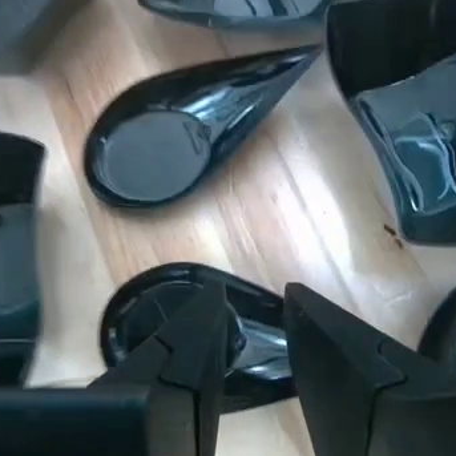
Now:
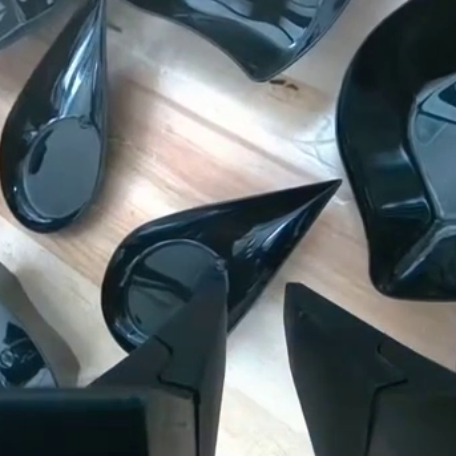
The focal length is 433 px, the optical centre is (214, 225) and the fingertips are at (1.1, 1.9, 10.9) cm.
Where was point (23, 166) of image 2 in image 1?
[123, 126]
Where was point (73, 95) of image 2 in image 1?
[219, 107]
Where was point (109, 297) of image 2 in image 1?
[121, 301]
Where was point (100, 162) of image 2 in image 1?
[196, 178]
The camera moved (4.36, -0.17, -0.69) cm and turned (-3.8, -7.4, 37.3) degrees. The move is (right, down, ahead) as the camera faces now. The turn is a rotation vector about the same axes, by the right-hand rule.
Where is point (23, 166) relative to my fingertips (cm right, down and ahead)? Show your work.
In image 1: (123, 126)
Lens distortion: small
With the camera's turn undone = (123, 126) rotated by (3.8, 7.4, -37.3) degrees = (126, 158)
Parallax in x = 126 - 23 = 103 px
Pixels from centre = 126 - 214 = -88 px
Depth = (focal length * move right - pixels from centre * move ahead) / parallax = (433 * 4.36 - (-88) * (-0.69)) / 103 = (1887.88 - 60.72) / 103 = 1827.16 / 103 = 17.7 cm
Right of the camera = (x - centre x) * depth / focal length = (23 - 214) * 17.7 / 433 = -7.8 cm
Down from the camera = (y - centre y) * depth / focal length = (166 - 225) * 17.7 / 433 = -2.4 cm
Offset = (right, down, depth) - fingertips = (-7.8, -2.4, 17.7) - (1.1, 1.9, 10.9) = (-8.9, -4.3, 6.8) cm
Between the fingers? no
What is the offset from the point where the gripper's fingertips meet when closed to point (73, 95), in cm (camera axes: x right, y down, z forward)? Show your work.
In image 1: (219, 107)
Lens distortion: small
With the camera's turn undone = (219, 107) rotated by (3.8, 7.4, -37.3) degrees = (189, 82)
Parallax in x = 189 - 73 = 116 px
Pixels from centre = 189 - 214 = -25 px
Depth = (focal length * move right - pixels from centre * move ahead) / parallax = (433 * 4.36 - (-25) * (-0.69)) / 116 = (1887.88 - 17.25) / 116 = 1870.63 / 116 = 16.1 cm
Right of the camera = (x - centre x) * depth / focal length = (73 - 214) * 16.1 / 433 = -5.2 cm
Down from the camera = (y - centre y) * depth / focal length = (95 - 225) * 16.1 / 433 = -4.8 cm
Offset = (right, down, depth) - fingertips = (-5.2, -4.8, 16.1) - (1.1, 1.9, 10.9) = (-6.3, -6.7, 5.2) cm
Between the fingers? no
